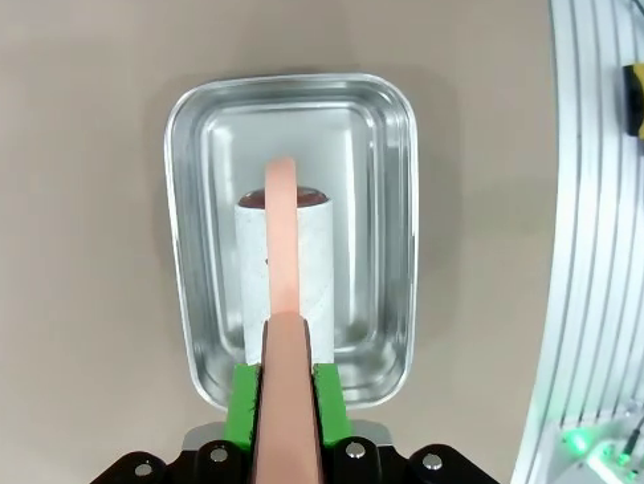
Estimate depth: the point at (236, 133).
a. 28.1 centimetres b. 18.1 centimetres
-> a. 28.1 centimetres
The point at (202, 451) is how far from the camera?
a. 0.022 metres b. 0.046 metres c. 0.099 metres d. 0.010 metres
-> c. 0.099 metres
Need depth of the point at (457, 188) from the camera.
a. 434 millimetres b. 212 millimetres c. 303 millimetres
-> c. 303 millimetres
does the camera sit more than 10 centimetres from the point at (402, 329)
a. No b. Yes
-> b. Yes
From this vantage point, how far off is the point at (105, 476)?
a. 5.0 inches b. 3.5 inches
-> b. 3.5 inches
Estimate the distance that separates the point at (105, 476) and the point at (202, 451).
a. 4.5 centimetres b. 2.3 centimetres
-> b. 2.3 centimetres
